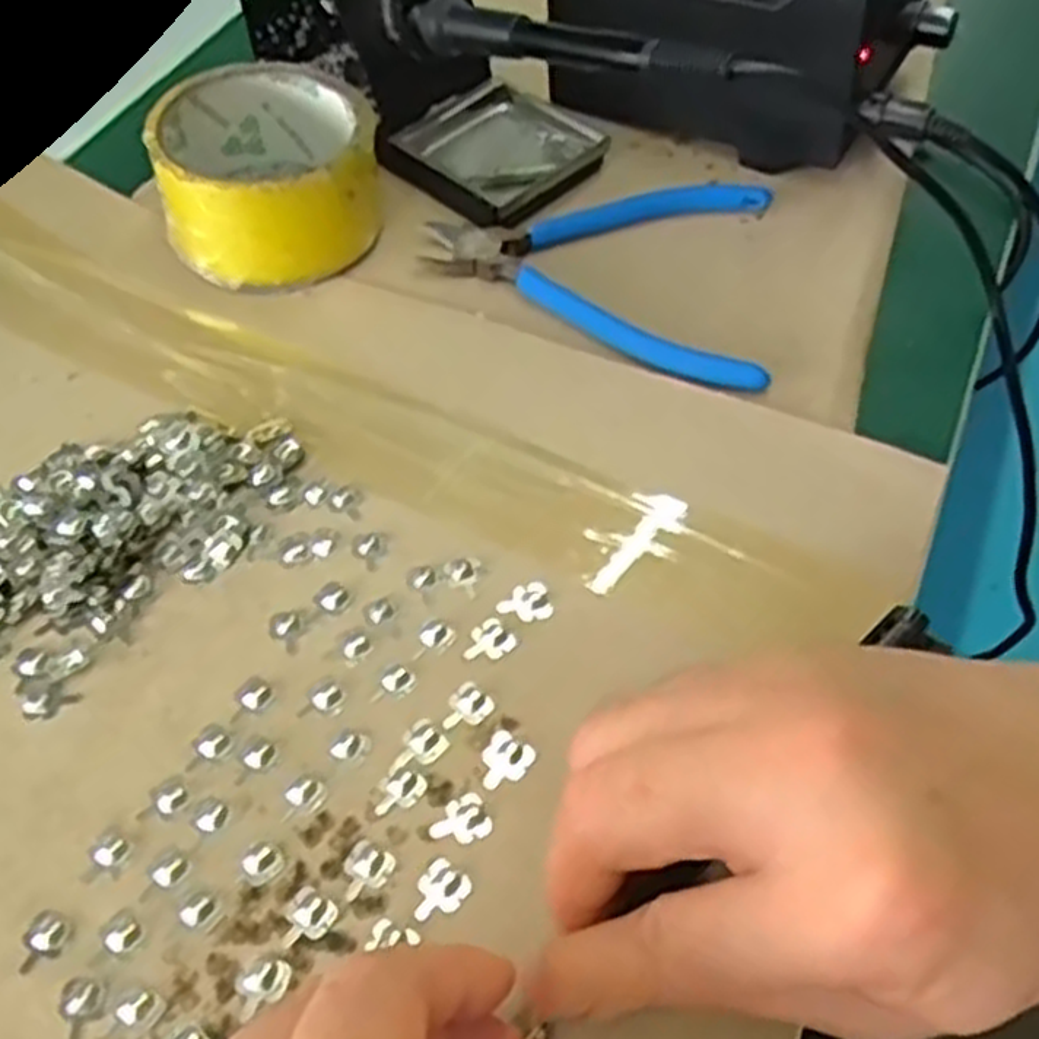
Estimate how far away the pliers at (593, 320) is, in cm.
42.4
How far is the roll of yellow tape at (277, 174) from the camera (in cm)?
42.0
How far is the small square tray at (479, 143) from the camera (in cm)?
45.7
